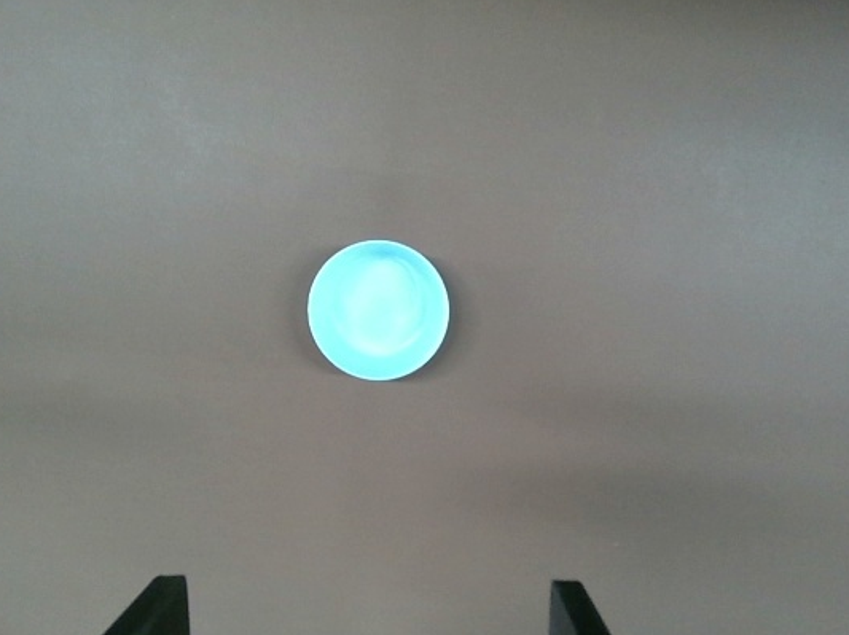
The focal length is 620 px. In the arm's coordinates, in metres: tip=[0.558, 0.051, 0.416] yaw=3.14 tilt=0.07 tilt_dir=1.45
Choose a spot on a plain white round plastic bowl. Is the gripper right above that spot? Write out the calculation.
Plain white round plastic bowl: pixel (376, 296)
Spot straight below the gripper: (402, 352)
Error right in the picture ≈ -0.023 m
Error up in the picture ≈ 0.050 m
Picture right, in the arm's axes = (cos(yaw), sin(yaw)) = (cos(3.14), sin(3.14)) = (-1.000, 0.002)
Picture up, in the arm's axes = (-sin(yaw), cos(yaw)) = (-0.002, -1.000)
Move = error right · picture right + error up · picture up = -0.023 · (-1.000, 0.002) + 0.050 · (-0.002, -1.000) = (0.023, -0.050) m
Target = tip + move = (0.558, 0.051) + (0.023, -0.050) = (0.581, 0.001) m
Distance to move = √(0.023² + (-0.050)²) = 0.055 m
Lined up (within 0.02 m)? 0.055 ≥ 0.02, so no
